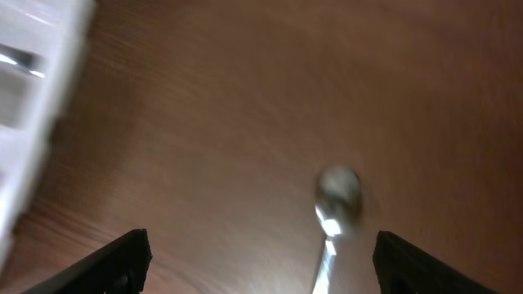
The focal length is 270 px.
**How much approach distance remains between the fingertips and the spoon?**
14.2 cm

**Need the left-right offset of the spoon wrt the fingertips.**
7.7 cm to the right

